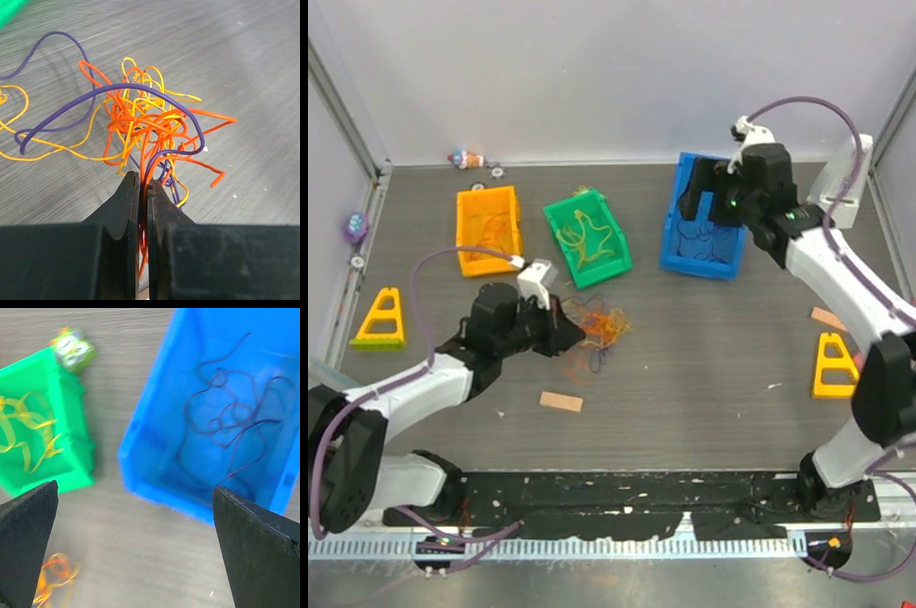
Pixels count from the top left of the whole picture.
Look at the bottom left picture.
fingers to the blue bin at (151, 433) forward along the gripper's axis ... 0.12 metres
required lateral move for the blue bin at (151, 433) ... right
